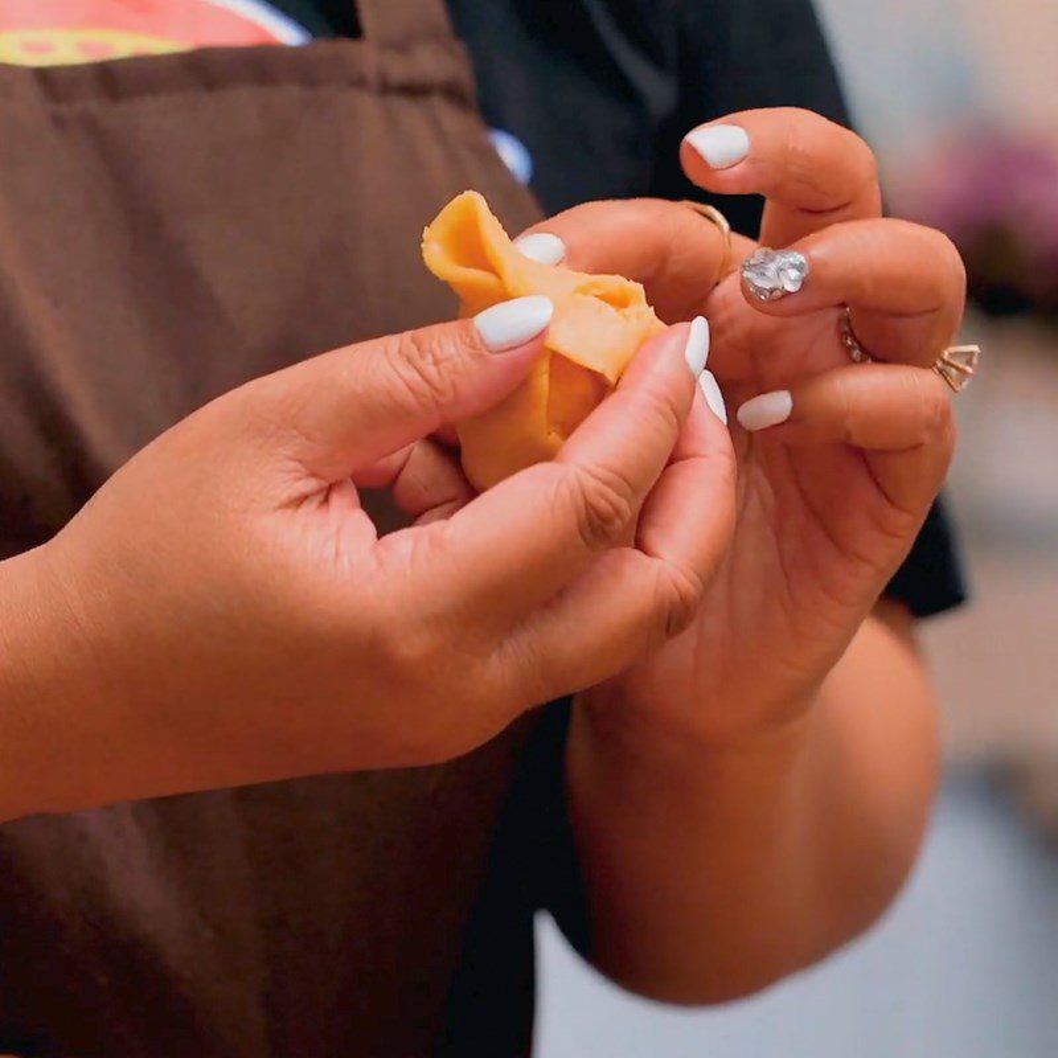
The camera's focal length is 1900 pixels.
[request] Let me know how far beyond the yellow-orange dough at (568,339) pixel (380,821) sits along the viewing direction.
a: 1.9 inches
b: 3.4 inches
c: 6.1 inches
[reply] b
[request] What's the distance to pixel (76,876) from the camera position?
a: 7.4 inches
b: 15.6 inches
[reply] b
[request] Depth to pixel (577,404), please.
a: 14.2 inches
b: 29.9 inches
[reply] a
